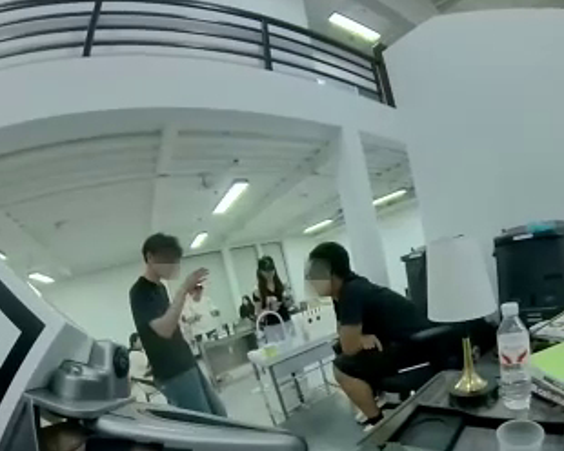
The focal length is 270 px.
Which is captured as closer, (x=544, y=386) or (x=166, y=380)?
(x=544, y=386)

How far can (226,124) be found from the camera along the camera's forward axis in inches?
96.45

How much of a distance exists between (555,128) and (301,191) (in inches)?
142.36

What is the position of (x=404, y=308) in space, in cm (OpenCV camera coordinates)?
(58.2, 38.5, 119.7)

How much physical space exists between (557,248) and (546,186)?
94.9 cm

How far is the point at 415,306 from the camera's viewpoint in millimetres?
1238

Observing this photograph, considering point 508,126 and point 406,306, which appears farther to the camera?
point 508,126

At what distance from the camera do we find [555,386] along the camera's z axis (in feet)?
0.950

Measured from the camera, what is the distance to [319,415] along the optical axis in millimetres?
1796

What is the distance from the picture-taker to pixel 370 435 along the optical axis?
0.444 metres

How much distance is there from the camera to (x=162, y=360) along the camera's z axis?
1.544m

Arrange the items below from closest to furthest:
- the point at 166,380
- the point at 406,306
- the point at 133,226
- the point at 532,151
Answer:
the point at 406,306 < the point at 166,380 < the point at 532,151 < the point at 133,226

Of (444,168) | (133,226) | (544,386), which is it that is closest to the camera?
(544,386)

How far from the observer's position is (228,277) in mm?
5811

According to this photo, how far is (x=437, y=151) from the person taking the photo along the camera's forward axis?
2765 mm

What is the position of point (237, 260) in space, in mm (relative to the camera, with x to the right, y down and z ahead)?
(-887, 674, 5675)

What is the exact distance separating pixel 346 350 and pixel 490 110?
2650 mm

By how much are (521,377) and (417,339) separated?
0.713 m

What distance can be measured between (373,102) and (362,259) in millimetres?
1813

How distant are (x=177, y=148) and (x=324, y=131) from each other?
1.478m

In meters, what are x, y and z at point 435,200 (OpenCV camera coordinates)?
(1.634, -0.350, 2.778)

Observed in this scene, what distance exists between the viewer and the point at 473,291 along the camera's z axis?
1.452 feet
